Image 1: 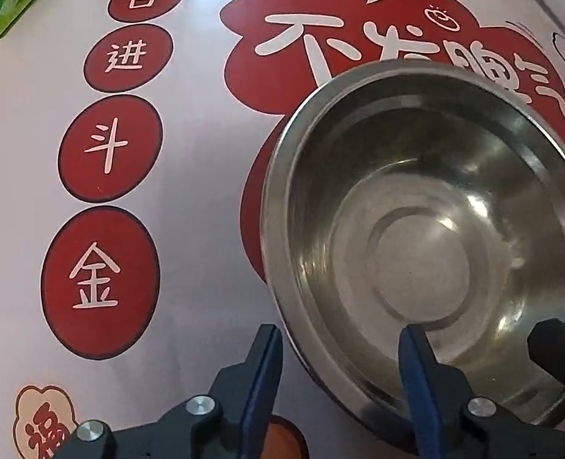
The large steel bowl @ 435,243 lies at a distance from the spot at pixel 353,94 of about 81 millimeters.
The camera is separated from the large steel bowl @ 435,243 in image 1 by 169 millimeters.
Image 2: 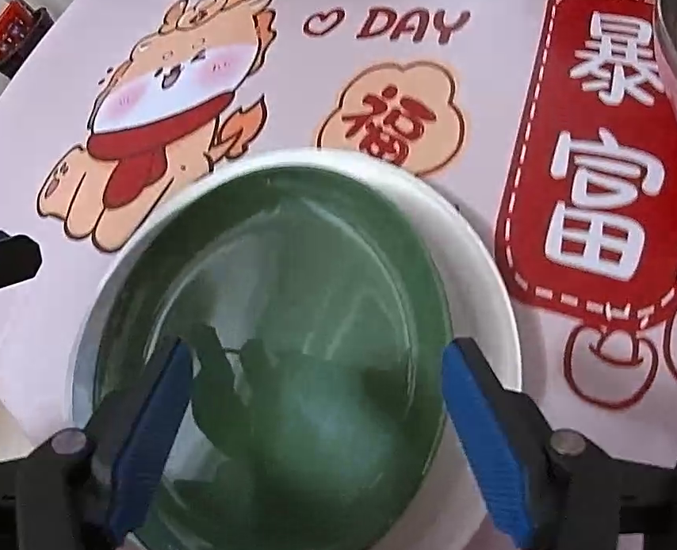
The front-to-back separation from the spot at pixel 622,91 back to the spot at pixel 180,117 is 114 millimeters.
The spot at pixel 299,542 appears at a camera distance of 168 millimeters.
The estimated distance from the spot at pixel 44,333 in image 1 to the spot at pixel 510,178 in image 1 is 221 millimeters.
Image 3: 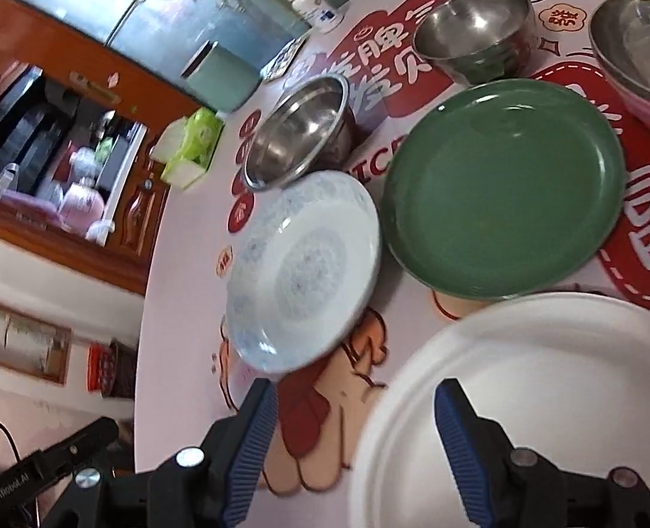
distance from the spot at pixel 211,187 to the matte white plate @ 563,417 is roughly 577 millimeters
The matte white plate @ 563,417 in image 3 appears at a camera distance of 148 millimeters.
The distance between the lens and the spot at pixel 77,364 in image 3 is 1332 millimeters.
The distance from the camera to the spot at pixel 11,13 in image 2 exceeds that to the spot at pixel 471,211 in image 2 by 869 millimeters.
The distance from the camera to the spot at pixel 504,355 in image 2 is 168 millimeters.
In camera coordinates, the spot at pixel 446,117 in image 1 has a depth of 156 millimeters.
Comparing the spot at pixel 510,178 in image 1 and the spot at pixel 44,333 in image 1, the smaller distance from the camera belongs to the spot at pixel 44,333 in image 1.
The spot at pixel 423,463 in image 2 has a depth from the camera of 162 millimeters.
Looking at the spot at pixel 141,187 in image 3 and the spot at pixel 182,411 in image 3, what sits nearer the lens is the spot at pixel 182,411 in image 3.
